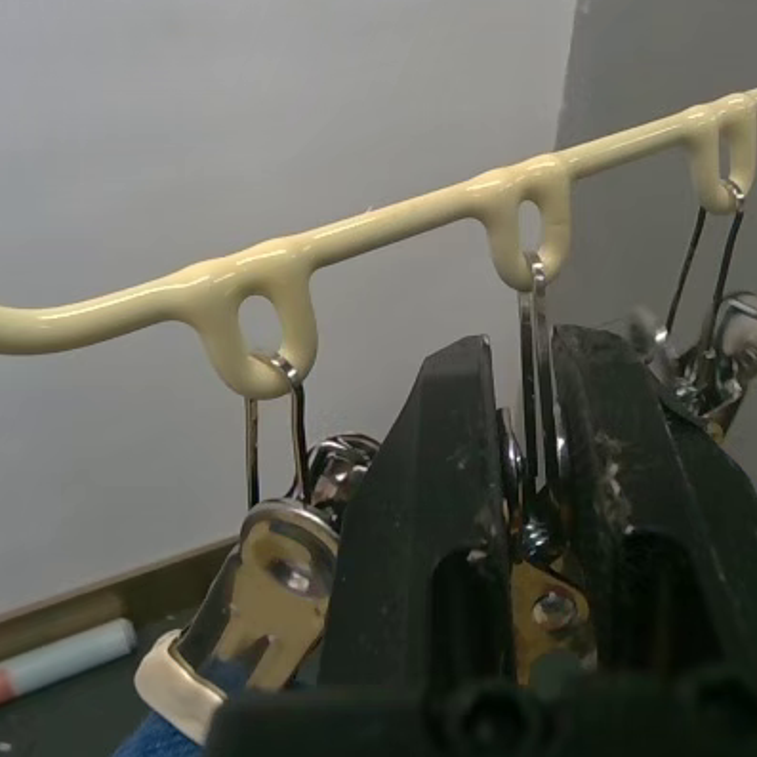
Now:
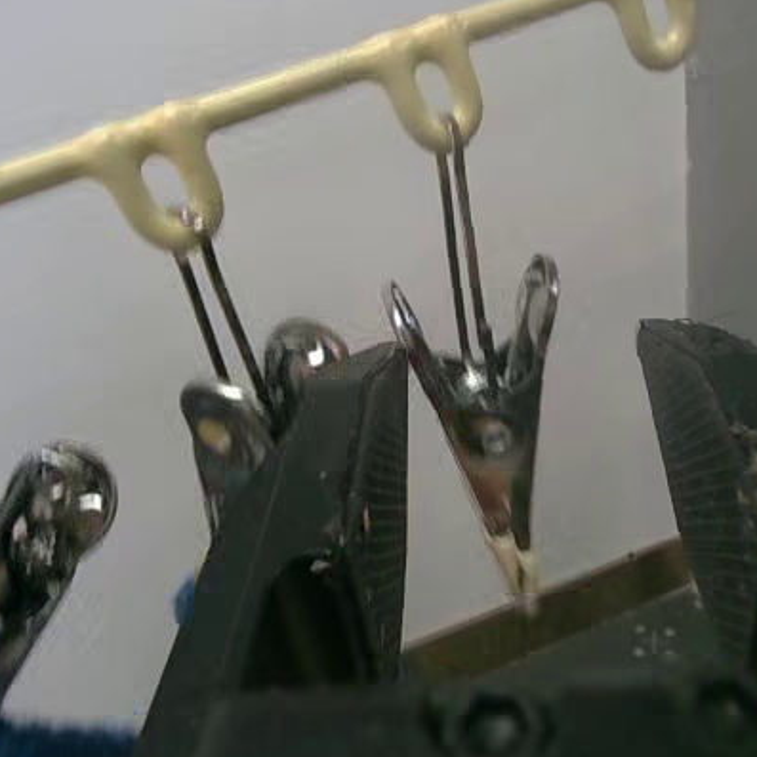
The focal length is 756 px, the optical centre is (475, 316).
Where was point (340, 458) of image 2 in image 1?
on the gripper
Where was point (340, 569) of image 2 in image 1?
on the gripper
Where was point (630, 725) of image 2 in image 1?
on the gripper
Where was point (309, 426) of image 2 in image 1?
on the gripper
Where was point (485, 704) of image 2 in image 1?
on the gripper
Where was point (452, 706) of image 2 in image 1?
on the gripper
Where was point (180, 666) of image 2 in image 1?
on the gripper
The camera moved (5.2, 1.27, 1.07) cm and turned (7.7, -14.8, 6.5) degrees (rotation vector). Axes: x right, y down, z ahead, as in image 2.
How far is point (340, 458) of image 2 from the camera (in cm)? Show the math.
In image 1: it moves with the camera, so can't triangulate
Depth by eye: about 7.5 cm
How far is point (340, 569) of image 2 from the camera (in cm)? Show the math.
In image 1: it moves with the camera, so can't triangulate
Depth by eye: about 6.6 cm
